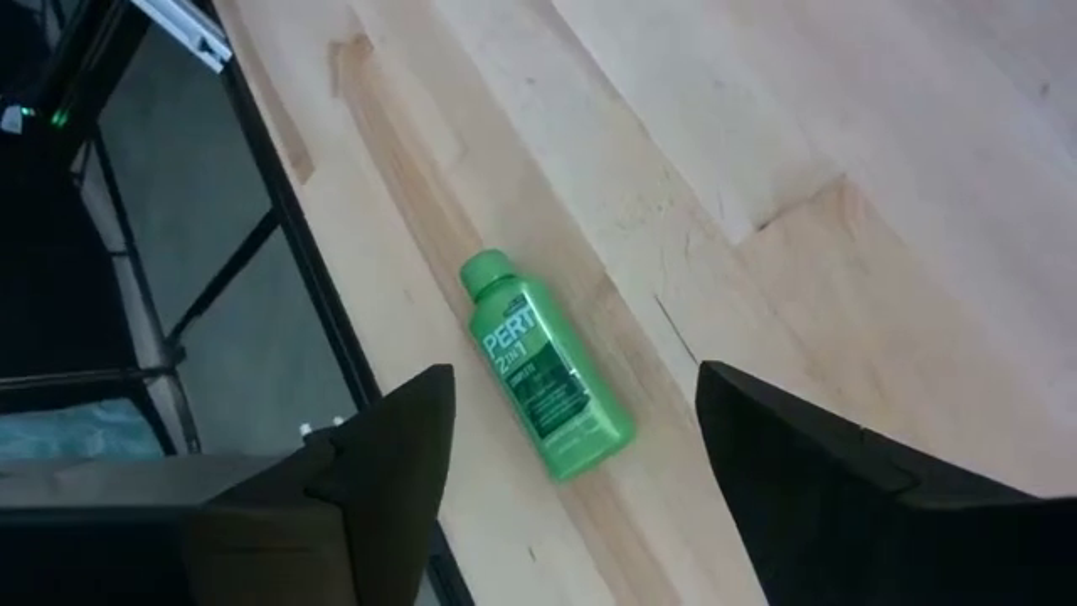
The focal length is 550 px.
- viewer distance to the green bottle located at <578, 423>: 8.0 inches
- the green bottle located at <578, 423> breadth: 1.4 inches
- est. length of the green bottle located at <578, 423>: 3.8 inches
